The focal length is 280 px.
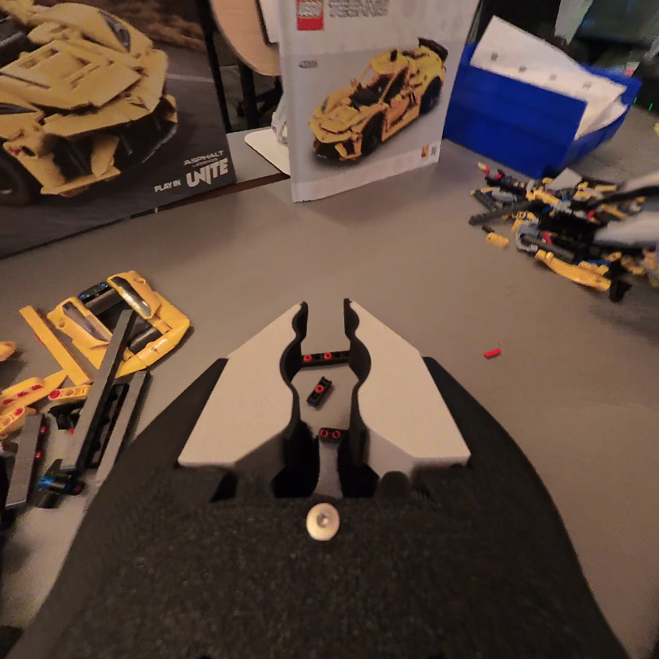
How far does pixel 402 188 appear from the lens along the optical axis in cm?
39.6

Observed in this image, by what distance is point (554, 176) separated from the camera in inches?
17.05

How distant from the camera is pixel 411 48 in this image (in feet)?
1.03

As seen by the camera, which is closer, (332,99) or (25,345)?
(25,345)

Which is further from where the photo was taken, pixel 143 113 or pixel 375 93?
pixel 375 93

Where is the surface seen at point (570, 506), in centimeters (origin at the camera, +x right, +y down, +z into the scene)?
(15.4, 11.3, 17.7)

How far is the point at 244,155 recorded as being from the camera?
16.68 inches

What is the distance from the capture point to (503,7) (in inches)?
37.93

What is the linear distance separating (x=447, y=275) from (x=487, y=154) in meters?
0.33

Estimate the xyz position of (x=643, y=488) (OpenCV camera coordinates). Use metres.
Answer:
(0.210, 0.107, 0.185)

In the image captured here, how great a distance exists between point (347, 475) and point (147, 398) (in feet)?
0.50

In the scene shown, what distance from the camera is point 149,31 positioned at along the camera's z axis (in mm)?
239

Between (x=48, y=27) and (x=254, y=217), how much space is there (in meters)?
0.20

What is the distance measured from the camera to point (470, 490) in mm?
58

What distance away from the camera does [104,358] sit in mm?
198

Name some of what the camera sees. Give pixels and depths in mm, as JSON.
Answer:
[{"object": "red pin", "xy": [493, 353], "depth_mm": 236}, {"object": "booklet", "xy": [367, 103], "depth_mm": 322}, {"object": "grey table", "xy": [392, 256], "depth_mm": 308}, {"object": "blue bin", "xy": [534, 117], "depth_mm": 396}, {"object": "car box", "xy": [89, 107], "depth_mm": 242}]

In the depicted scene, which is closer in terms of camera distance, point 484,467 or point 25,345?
point 484,467

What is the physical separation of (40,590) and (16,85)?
339 mm
